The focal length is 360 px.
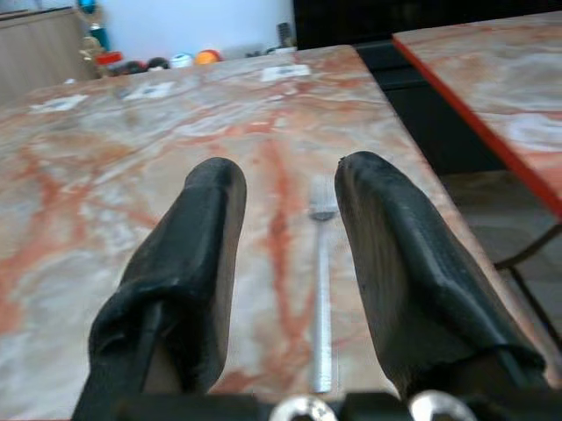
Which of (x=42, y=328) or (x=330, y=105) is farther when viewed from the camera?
(x=330, y=105)

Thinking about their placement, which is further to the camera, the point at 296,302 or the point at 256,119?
the point at 256,119

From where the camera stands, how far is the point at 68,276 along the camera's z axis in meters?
0.292

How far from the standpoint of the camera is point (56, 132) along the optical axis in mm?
629

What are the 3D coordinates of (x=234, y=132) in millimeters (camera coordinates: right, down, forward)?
(-63, -103, 500)

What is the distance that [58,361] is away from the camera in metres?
0.225

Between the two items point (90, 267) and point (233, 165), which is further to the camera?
point (90, 267)

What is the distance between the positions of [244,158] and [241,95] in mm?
268

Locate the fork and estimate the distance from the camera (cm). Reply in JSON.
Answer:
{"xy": [321, 290], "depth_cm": 24.3}

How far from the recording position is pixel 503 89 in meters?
0.466

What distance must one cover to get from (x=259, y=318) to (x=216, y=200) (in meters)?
0.177

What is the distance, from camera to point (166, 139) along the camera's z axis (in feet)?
1.691

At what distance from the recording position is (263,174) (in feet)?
1.270

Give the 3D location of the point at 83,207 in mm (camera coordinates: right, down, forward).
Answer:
(-214, 2, 385)

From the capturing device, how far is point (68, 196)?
16.12 inches

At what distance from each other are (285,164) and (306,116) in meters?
0.147

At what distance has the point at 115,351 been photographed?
0.063 meters

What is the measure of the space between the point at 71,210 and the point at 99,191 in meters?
0.040
